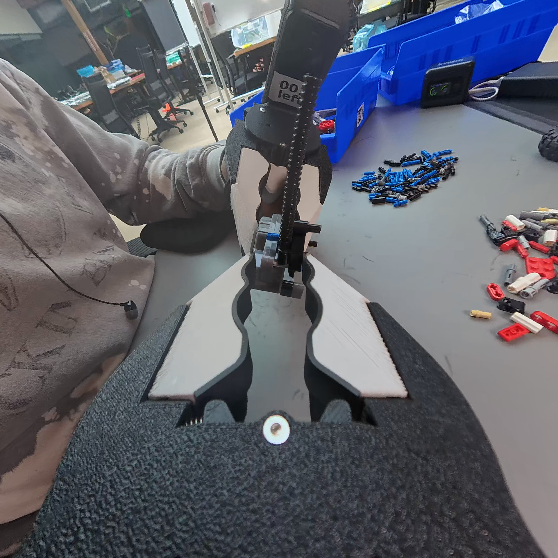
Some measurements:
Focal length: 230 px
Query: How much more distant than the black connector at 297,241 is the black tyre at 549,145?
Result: 12.7 cm.
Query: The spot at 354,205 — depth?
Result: 32.4 cm.
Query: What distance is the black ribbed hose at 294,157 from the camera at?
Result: 11.2 cm.
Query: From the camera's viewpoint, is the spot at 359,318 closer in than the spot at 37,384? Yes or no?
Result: Yes.
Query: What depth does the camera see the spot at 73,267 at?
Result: 23.6 cm.
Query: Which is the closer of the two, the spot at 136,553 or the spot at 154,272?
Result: The spot at 136,553.
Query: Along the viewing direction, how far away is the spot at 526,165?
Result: 28.4 cm.
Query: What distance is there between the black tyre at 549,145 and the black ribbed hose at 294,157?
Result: 35.7 cm.
